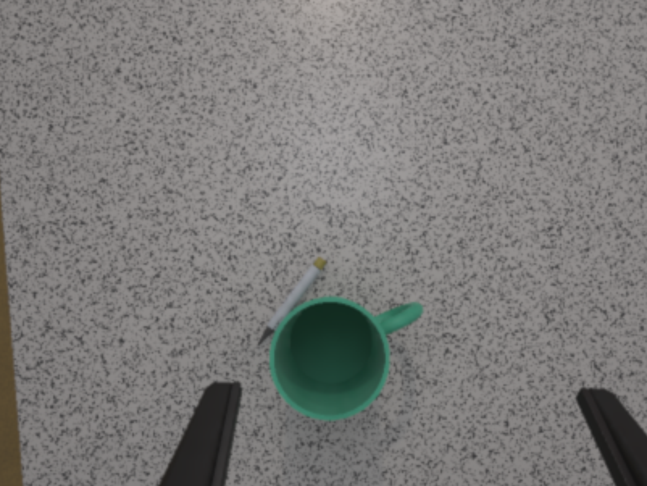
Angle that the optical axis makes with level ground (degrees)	84 degrees
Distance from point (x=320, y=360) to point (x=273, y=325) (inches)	2.0 inches
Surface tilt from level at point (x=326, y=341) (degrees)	0 degrees
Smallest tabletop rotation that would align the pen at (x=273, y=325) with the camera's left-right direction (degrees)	53 degrees
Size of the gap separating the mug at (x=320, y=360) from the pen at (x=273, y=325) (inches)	0.2 inches
